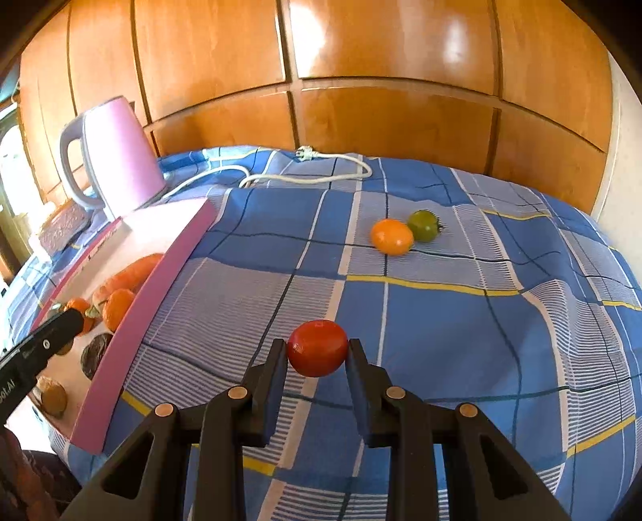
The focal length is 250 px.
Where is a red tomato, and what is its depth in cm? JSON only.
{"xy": [317, 346], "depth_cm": 10.9}
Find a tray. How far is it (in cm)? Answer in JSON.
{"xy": [172, 229], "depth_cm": 28.2}
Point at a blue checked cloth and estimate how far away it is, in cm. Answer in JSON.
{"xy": [516, 315], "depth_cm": 15.0}
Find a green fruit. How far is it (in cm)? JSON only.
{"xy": [424, 223], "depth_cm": 22.0}
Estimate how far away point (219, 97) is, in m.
0.378
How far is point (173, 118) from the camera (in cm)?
41.5
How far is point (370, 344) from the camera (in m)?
0.157
